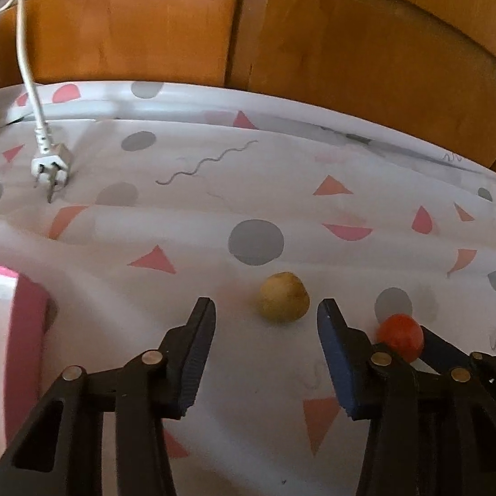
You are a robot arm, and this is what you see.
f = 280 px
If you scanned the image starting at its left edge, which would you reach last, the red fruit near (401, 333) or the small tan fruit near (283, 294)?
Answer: the red fruit
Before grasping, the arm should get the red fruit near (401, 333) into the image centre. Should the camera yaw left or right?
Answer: right
